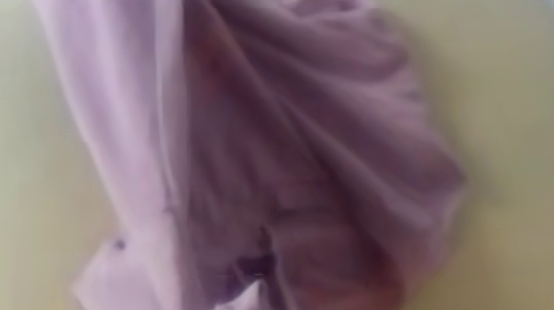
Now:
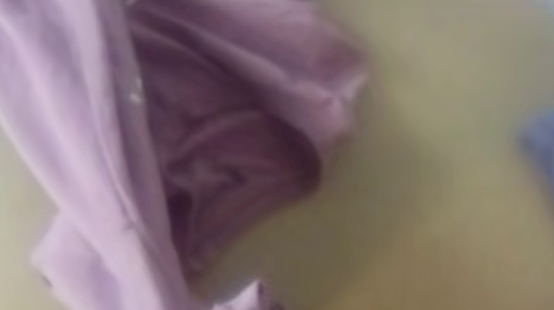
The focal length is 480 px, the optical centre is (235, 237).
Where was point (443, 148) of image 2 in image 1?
[520, 280]
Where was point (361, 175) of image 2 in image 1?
[437, 302]
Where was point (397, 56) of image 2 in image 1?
[494, 171]
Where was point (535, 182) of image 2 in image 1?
out of view
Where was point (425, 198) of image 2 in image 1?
out of view
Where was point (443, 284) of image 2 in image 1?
out of view
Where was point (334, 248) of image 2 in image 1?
out of view
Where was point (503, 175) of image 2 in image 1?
out of view
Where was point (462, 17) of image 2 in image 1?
out of view
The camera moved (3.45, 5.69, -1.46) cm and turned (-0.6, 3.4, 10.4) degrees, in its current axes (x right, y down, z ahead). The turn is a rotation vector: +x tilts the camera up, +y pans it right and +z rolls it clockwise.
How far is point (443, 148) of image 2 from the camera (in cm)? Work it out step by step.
Match in image 1: (520, 280)
Lens distortion: too large to triangulate
Depth ≈ 32.1 cm
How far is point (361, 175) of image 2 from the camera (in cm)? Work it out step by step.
Match in image 1: (437, 302)
Lens distortion: too large to triangulate
Depth ≈ 30.8 cm
